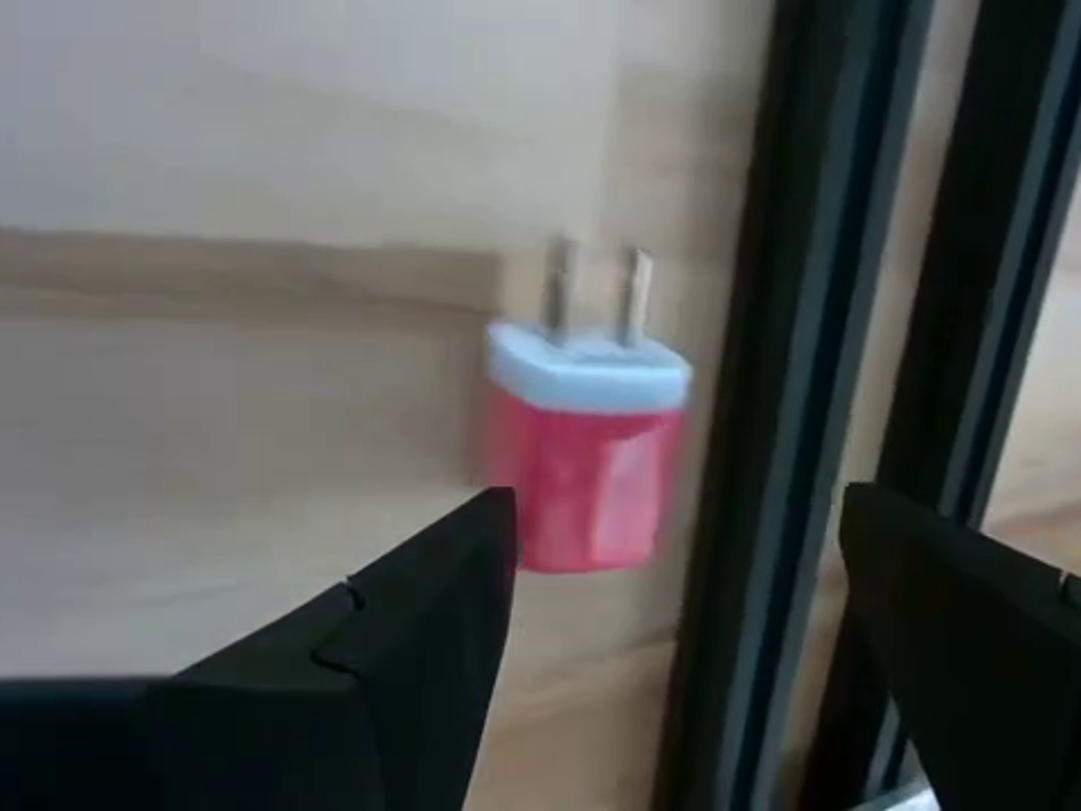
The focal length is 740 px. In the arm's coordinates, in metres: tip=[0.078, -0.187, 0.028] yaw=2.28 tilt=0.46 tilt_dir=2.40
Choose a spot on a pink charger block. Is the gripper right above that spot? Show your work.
Pink charger block: pixel (591, 393)
Spot straight below the gripper: (658, 492)
Gap right in the picture ≈ -0.012 m
Gap up in the picture ≈ 0.018 m
Picture right, in the arm's axes = (cos(yaw), sin(yaw)) = (cos(2.28), sin(2.28)) = (-0.651, 0.759)
Picture up, in the arm's axes = (-sin(yaw), cos(yaw)) = (-0.759, -0.651)
Move = gap right · picture right + gap up · picture up = -0.012 · (-0.651, 0.759) + 0.018 · (-0.759, -0.651) = (-0.006, -0.021) m
New position = tip + move = (0.078, -0.187) + (-0.006, -0.021) = (0.072, -0.208) m
Distance to move = √((-0.006)² + (-0.021)²) = 0.022 m
Lined up (within 0.02 m)? 0.022 ≥ 0.02, so no
